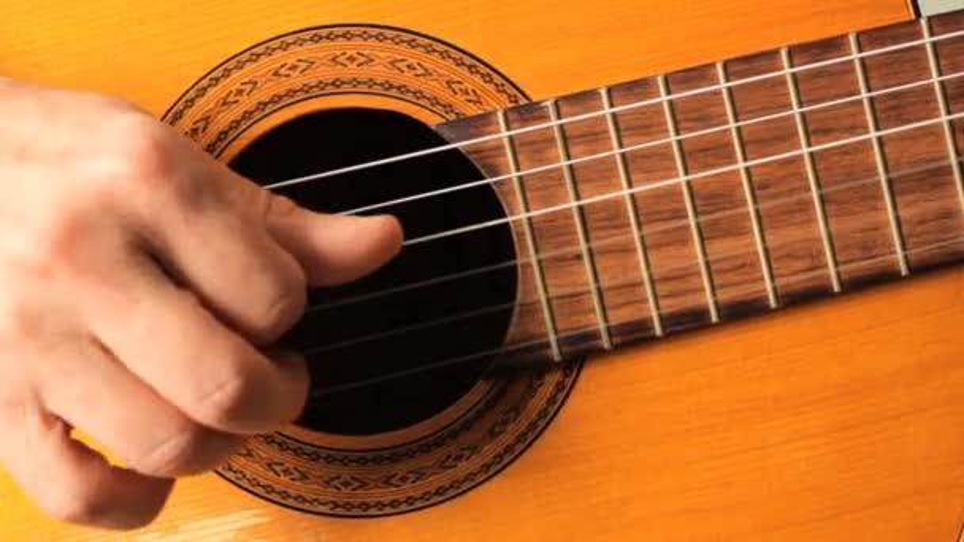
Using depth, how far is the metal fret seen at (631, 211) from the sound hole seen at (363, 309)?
around 82 mm
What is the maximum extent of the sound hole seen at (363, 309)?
around 83 mm
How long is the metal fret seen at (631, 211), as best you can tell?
around 61 mm
